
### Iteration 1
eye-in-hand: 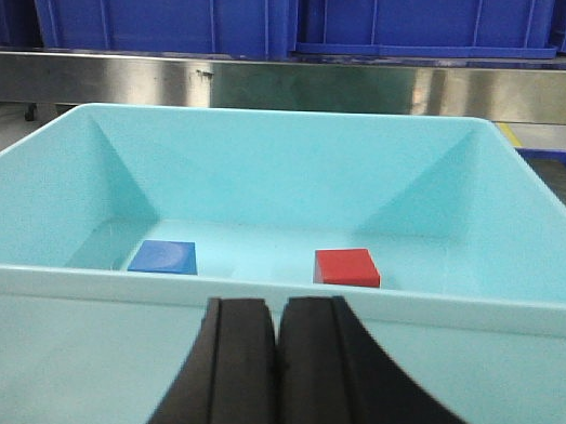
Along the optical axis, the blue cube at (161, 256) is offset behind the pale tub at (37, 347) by 8.8 cm.
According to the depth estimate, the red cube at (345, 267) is 32.5 cm from the camera.

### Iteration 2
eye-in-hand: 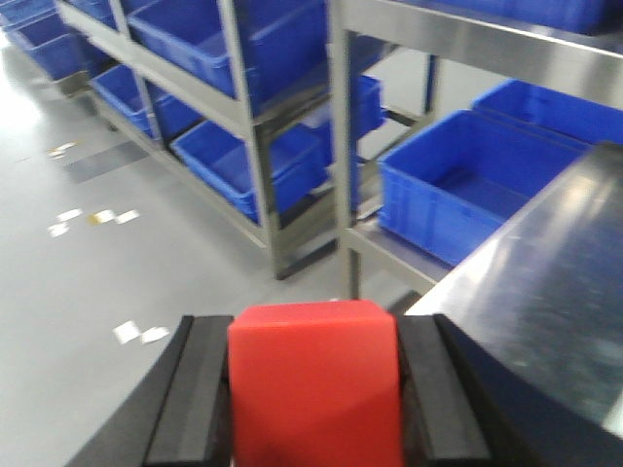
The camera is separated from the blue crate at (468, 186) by 113.1 cm.
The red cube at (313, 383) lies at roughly 9.7 cm from the camera.
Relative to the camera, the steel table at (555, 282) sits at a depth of 39.3 cm.
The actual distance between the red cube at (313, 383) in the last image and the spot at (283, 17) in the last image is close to 117.2 cm.
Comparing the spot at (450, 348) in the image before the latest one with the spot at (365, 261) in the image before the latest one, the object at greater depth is the spot at (365, 261) in the image before the latest one.
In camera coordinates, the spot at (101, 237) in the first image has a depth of 42.2 cm.
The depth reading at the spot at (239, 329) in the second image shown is 9.6 cm.
